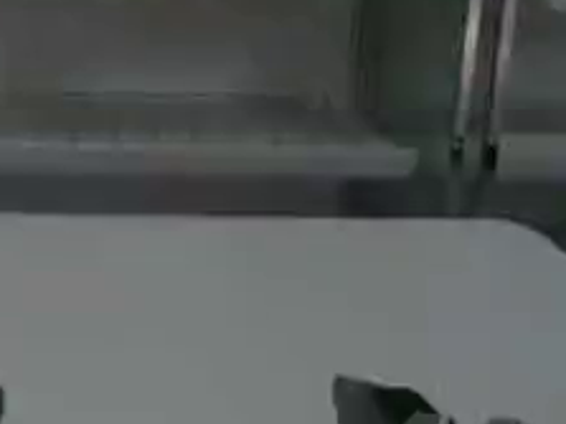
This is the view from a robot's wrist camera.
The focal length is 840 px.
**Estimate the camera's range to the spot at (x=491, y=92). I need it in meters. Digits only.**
1.091

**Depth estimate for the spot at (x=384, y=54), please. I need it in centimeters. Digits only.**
143.4

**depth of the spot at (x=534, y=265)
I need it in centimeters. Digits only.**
58.6

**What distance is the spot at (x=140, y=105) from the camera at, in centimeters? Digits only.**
138.7

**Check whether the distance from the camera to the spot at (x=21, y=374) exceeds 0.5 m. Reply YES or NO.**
NO

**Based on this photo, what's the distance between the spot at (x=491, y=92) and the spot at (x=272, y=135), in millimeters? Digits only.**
318

